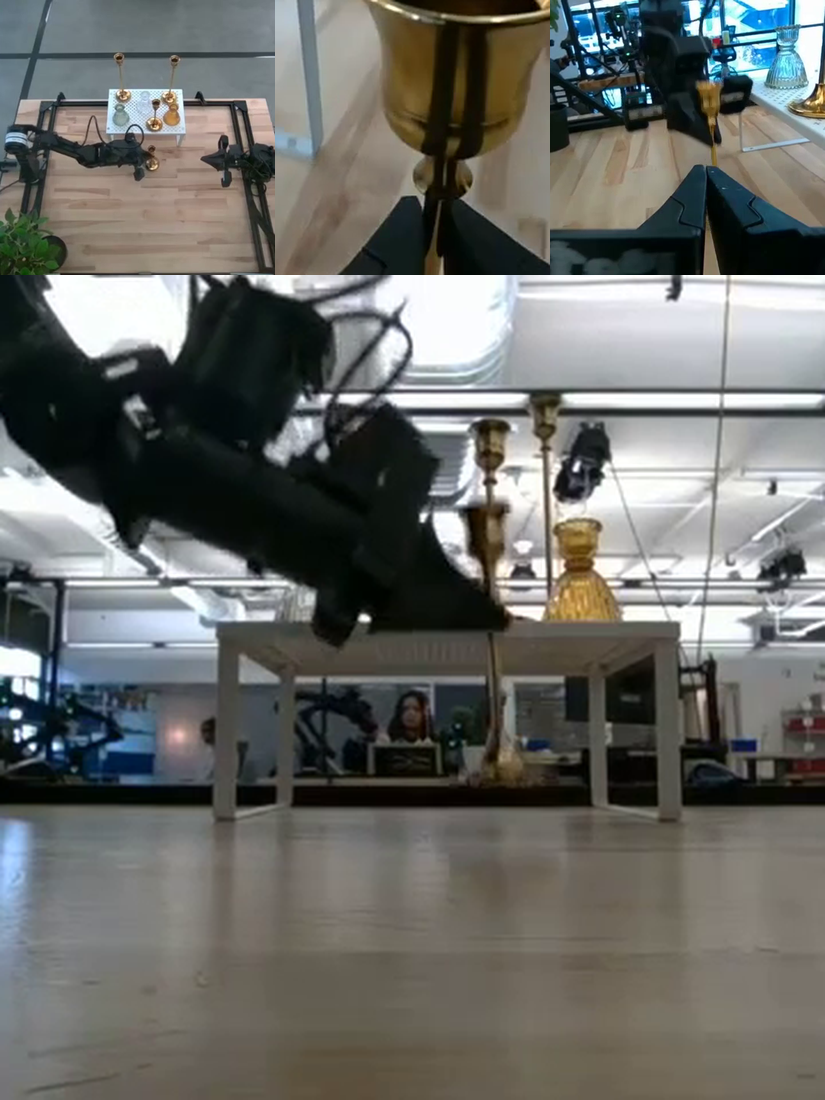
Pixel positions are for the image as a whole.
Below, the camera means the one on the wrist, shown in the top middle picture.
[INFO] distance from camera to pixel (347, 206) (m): 0.248
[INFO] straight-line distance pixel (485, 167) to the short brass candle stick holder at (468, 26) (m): 0.219
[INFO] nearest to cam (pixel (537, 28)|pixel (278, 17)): pixel (537, 28)
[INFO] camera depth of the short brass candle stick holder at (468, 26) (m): 0.068
